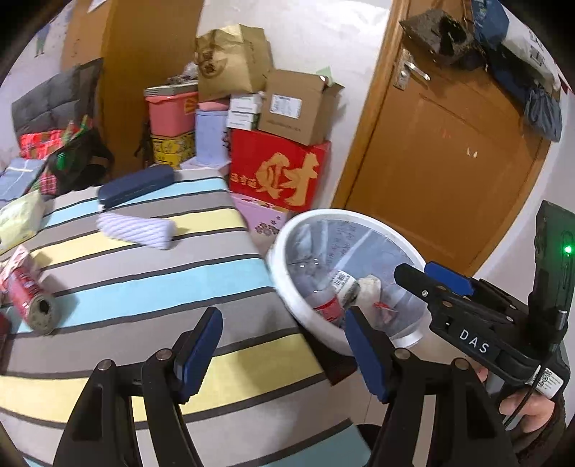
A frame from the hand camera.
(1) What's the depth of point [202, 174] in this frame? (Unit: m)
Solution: 0.375 metres
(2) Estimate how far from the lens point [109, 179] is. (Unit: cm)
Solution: 67.4 centimetres
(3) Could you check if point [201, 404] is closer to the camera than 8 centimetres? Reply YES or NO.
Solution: NO
